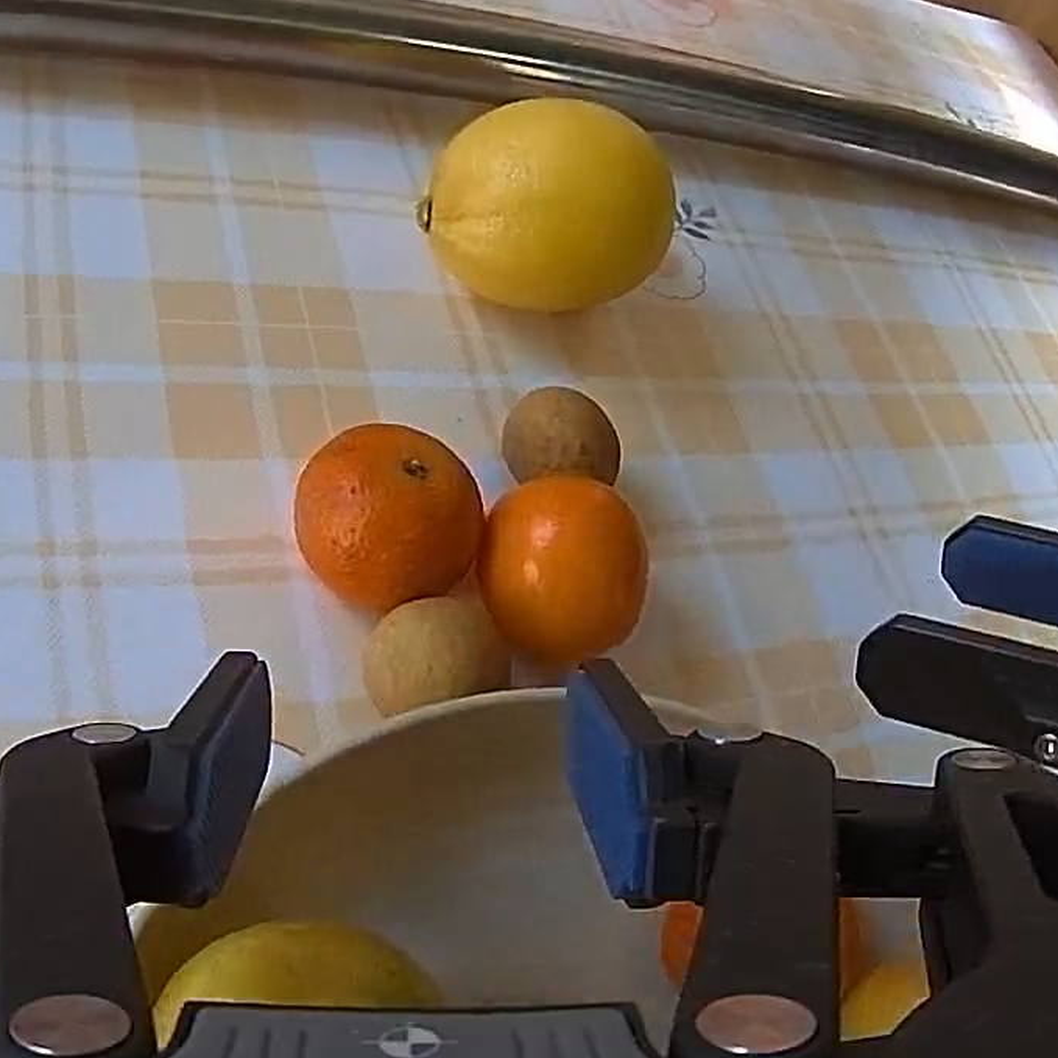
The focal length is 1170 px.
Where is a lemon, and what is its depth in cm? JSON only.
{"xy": [550, 206], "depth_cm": 26.6}
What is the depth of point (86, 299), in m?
0.253
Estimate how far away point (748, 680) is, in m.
0.257
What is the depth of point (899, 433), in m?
0.328
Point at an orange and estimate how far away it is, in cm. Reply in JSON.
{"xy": [385, 502], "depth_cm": 21.7}
